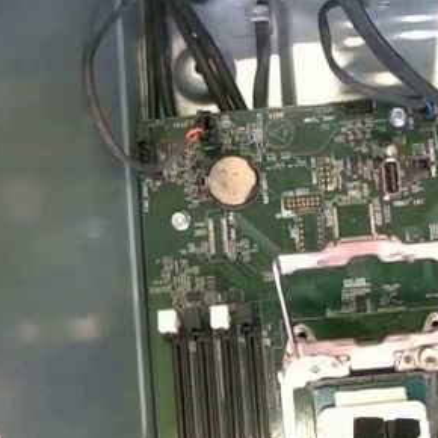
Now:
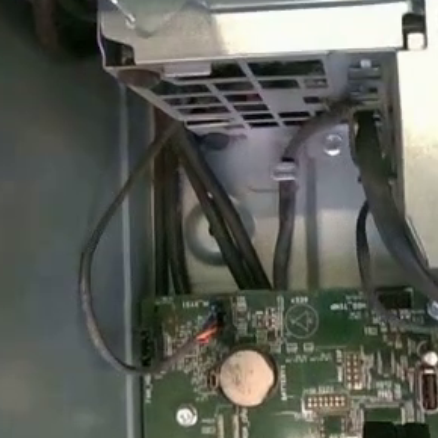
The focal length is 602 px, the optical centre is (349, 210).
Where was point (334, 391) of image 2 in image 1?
[310, 193]
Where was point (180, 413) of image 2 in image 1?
[175, 218]
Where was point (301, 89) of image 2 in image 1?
out of view
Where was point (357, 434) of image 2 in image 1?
[331, 228]
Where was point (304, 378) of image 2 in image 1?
[283, 183]
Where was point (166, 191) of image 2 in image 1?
[156, 37]
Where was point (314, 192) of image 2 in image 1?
[286, 34]
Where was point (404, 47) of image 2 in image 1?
out of view
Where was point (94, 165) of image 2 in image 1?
out of view
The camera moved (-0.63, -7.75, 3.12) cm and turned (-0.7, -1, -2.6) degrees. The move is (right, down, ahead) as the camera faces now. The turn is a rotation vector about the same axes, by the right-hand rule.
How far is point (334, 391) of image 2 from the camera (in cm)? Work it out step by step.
In image 1: (310, 193)
Lens distortion: small
With the camera's turn undone = (310, 193) rotated by (0.7, 1, 2.6) degrees = (321, 184)
Parallax in y = 184 - 391 = -207 px
Pixels from centre = 184 - 210 = -26 px
Depth = (focal length * move down - pixels from centre * move ahead) / parallax = (602 * (-7.75) - (-26) * 3.12) / (-207) = (-4665.5 - (-81.12)) / (-207) = -4584.38 / (-207) = 22.1 cm
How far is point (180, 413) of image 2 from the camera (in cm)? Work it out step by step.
In image 1: (175, 218)
Lens distortion: small
With the camera's turn undone = (175, 218) rotated by (0.7, 1, 2.6) degrees = (186, 203)
Parallax in y = 203 - 413 = -210 px
Pixels from centre = 203 - 210 = -7 px
Depth = (focal length * move down - pixels from centre * move ahead) / parallax = (602 * (-7.75) - (-7) * 3.12) / (-210) = (-4665.5 - (-21.84)) / (-210) = -4643.66 / (-210) = 22.1 cm
